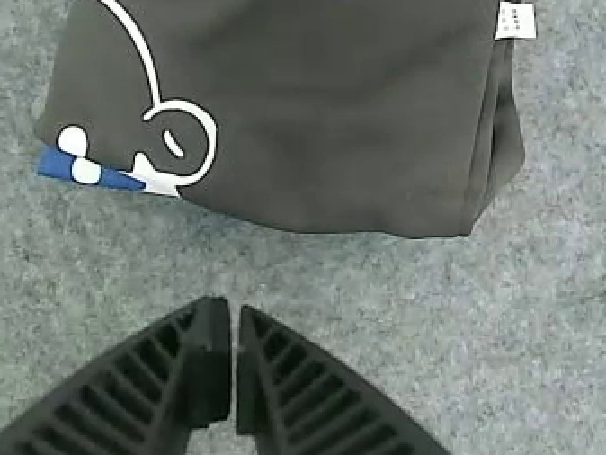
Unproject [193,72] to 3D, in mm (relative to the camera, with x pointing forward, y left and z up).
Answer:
(261, 36, 50)

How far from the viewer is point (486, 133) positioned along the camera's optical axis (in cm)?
25.9

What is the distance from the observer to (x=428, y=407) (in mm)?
310

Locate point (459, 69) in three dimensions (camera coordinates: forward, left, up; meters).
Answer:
(0.261, -0.051, 0.051)

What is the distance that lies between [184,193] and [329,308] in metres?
0.07

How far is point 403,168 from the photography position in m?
0.26

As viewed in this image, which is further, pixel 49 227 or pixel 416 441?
pixel 49 227

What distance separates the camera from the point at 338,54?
0.26m

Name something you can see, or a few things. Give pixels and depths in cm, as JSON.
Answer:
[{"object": "folded black shirt", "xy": [304, 13], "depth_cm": 26.1}, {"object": "small tag", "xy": [516, 17], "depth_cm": 27.0}, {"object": "blue shirt", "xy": [98, 171], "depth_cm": 27.6}]

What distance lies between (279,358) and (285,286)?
176mm

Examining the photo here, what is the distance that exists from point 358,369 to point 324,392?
19.3cm

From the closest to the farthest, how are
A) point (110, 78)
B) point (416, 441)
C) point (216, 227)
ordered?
point (416, 441) → point (110, 78) → point (216, 227)

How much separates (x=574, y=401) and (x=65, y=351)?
19.4 centimetres

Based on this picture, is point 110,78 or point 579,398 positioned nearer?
point 110,78

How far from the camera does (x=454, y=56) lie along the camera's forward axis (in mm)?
261

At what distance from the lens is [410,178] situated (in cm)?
25.9

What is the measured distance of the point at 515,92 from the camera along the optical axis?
1.057 feet

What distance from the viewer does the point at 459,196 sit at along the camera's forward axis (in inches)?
10.16
